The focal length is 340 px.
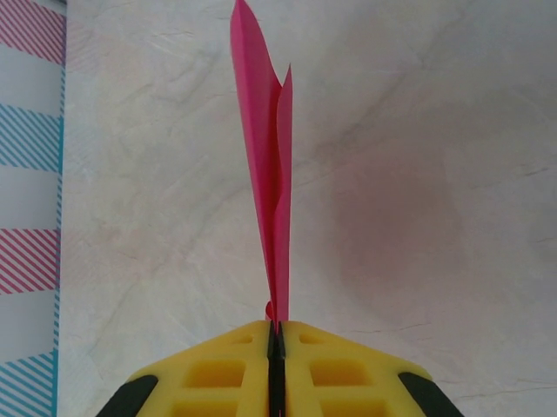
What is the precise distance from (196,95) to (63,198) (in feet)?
0.97

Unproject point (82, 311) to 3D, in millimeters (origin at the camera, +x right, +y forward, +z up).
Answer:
(-227, 402, -121)

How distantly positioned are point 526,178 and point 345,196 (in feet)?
0.27

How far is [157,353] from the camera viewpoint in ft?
0.98

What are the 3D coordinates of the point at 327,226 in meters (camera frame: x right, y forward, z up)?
(0.031, 0.198, -0.010)

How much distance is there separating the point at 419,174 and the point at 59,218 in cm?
50.3

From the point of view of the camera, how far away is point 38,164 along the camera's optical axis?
1.582 feet

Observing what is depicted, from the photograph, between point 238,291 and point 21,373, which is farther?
point 21,373

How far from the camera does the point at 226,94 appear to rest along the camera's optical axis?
26.0 centimetres

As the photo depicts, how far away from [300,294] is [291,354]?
13.8 cm

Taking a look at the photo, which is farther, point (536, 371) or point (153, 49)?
point (153, 49)

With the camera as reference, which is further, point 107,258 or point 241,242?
point 107,258

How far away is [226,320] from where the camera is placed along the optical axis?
246 mm

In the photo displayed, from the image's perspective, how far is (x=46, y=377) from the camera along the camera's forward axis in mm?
462

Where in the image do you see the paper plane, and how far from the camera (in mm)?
(270, 174), 100 mm

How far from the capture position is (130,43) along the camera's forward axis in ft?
1.19

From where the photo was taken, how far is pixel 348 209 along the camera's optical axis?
190 mm

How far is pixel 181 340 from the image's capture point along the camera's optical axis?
279mm
